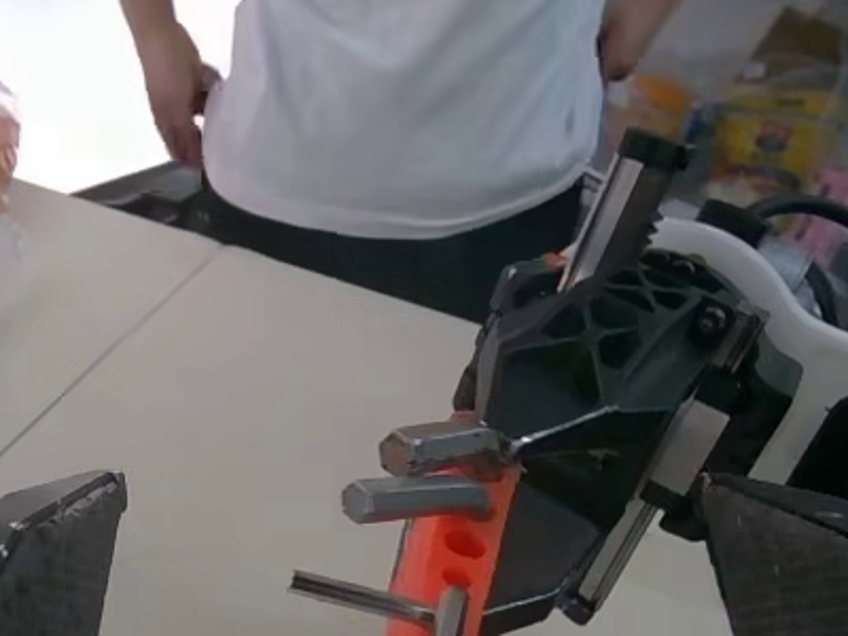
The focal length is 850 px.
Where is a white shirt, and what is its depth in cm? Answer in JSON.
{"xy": [410, 96], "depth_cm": 70.9}
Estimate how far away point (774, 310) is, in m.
0.169
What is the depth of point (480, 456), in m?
0.112
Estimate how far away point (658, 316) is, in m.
0.142
